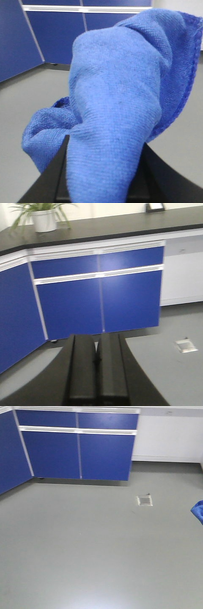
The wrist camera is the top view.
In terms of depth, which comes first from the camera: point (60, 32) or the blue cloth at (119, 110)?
blue cloth at (119, 110)

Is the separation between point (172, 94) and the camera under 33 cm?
yes

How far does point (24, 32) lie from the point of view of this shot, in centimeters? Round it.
139

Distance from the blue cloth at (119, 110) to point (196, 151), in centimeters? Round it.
118

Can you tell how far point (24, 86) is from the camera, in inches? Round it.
64

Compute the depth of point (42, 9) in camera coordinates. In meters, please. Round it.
1.26

